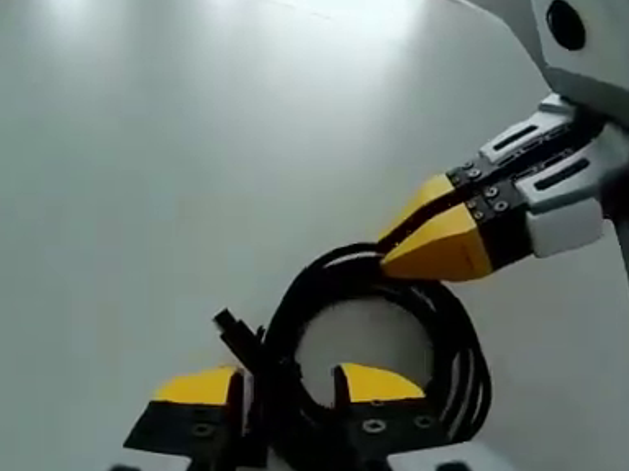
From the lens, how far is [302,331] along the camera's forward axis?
14.8 cm

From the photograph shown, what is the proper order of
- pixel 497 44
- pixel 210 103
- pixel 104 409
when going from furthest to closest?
pixel 497 44
pixel 210 103
pixel 104 409

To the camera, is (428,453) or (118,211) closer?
(428,453)

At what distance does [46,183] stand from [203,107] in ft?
0.41

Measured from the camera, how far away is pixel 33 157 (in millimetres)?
165

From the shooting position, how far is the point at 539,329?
7.21 inches

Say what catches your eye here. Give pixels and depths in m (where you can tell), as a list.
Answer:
- plug (231,319): 0.124 m
- white round table (131,138): 0.195 m
- coiled black cable (411,318)

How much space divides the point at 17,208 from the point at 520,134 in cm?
27.3

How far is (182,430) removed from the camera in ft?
0.23

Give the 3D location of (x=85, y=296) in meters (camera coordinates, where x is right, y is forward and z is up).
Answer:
(-0.104, 0.131, -0.030)

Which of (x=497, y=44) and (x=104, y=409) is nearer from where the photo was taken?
(x=104, y=409)

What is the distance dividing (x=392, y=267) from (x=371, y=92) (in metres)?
0.21

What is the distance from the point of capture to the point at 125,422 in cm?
10.7

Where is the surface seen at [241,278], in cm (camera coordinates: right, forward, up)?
(-3.4, 16.0, -2.1)

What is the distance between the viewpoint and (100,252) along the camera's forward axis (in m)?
0.15

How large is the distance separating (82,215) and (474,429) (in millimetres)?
215

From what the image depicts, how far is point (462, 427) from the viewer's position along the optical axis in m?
0.12

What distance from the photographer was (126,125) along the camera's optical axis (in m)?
0.20
